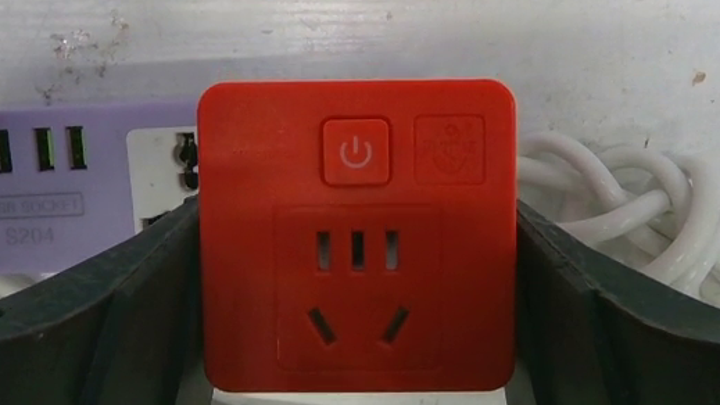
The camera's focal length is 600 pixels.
Is the list [the purple power strip, the red plug] already sorted by image x from largest to smallest, with x growing rightward? No.
If the image were flipped so that up becomes down, which side of the red plug would the purple power strip be on, left or right? Left.
Which of the red plug or the purple power strip could the wrist camera touch with a shorter straight move? The red plug.
Judging sizes from this photo as if everything were the same distance away, would you underestimate or overestimate the size of the purple power strip relative to the red plug? Underestimate.
